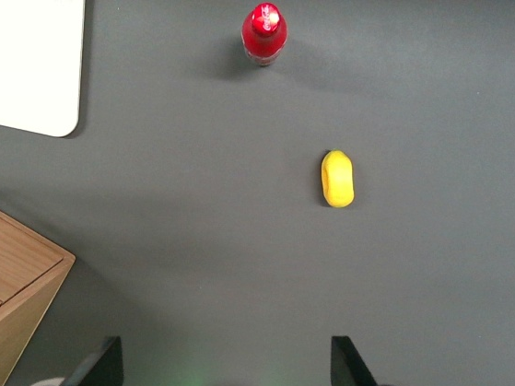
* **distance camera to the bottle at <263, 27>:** 13 inches
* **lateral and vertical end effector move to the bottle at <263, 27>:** 1 inch right, 8 inches up
